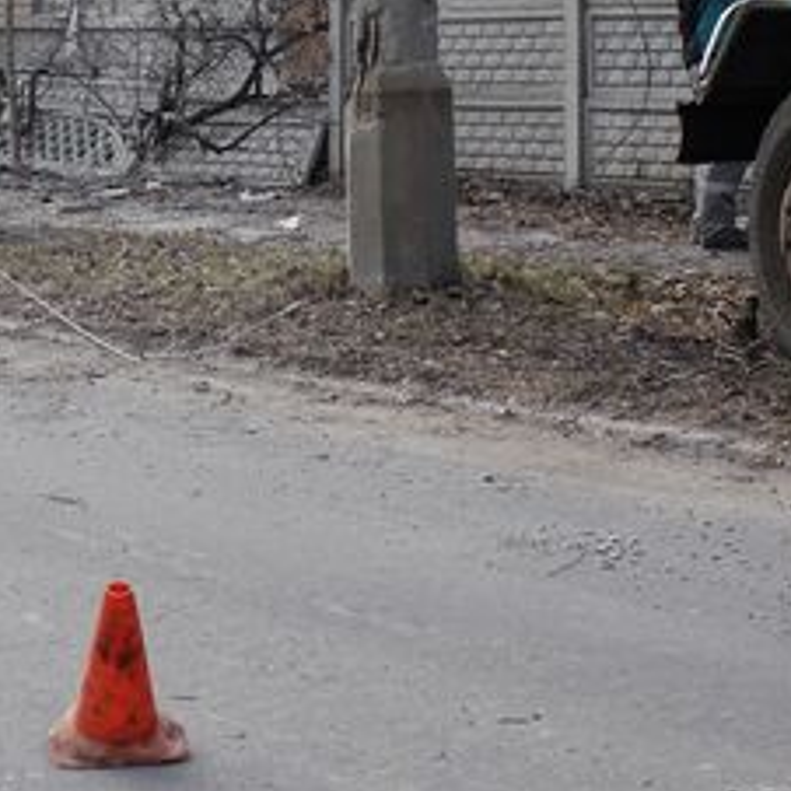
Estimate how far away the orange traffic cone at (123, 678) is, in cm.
435.2
